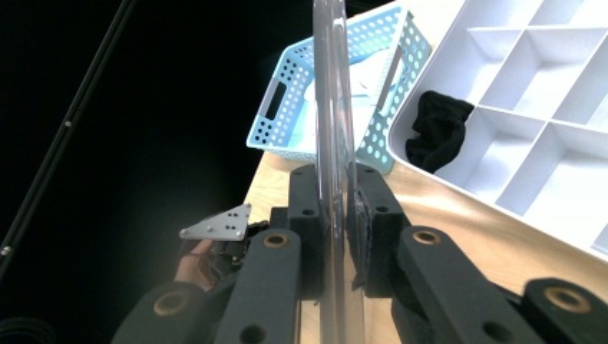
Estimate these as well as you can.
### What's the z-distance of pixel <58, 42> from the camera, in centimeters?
110.6 centimeters

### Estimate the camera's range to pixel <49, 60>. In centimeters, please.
109.6 centimeters

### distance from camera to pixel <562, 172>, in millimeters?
263 millimeters

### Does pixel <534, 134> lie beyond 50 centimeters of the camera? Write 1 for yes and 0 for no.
0

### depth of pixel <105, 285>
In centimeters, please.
123.1 centimeters

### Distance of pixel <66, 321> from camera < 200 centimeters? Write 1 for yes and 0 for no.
1

